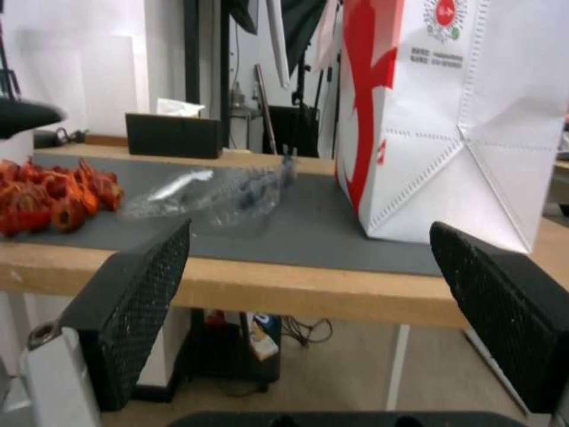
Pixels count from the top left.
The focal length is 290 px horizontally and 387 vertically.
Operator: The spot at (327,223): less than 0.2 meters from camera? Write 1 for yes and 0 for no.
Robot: 0
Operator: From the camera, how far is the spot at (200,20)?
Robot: 1.025 meters
